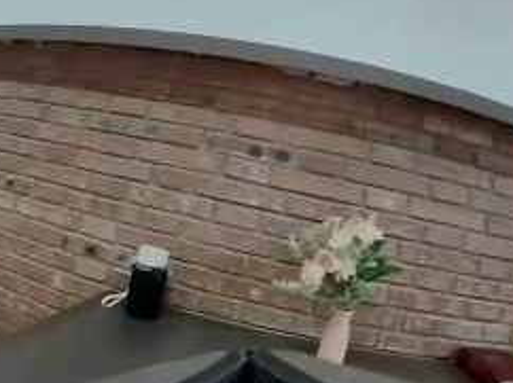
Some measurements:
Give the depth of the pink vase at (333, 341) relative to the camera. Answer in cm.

61.0

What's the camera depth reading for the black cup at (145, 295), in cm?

66.8

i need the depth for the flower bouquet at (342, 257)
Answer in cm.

55.3

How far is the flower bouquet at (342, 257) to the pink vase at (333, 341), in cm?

20.3

